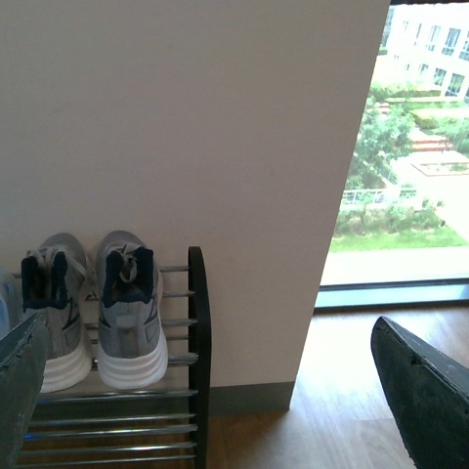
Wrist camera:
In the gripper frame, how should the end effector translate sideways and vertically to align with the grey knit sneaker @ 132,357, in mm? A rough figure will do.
63 left, then 272 down
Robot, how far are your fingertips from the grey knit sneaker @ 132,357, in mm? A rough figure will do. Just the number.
370
